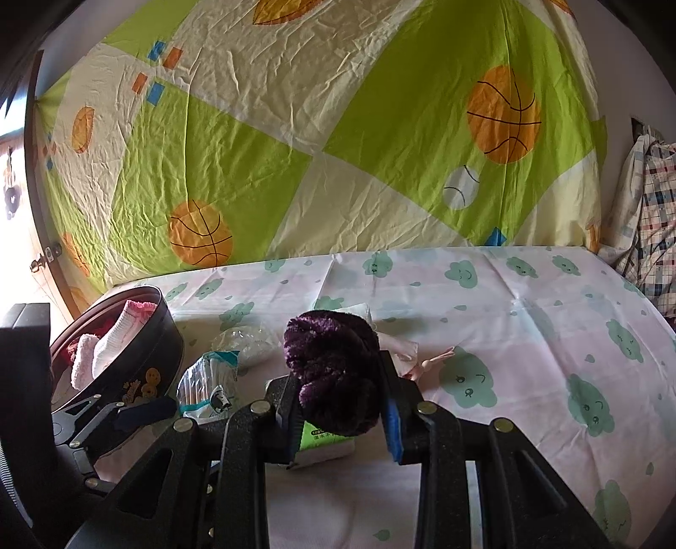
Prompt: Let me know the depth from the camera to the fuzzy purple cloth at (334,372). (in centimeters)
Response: about 8.6 centimetres

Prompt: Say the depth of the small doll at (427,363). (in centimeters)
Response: about 17.9 centimetres

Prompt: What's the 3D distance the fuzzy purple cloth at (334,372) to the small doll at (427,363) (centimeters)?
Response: about 11.7 centimetres

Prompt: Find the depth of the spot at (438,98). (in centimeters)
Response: about 27.8 centimetres

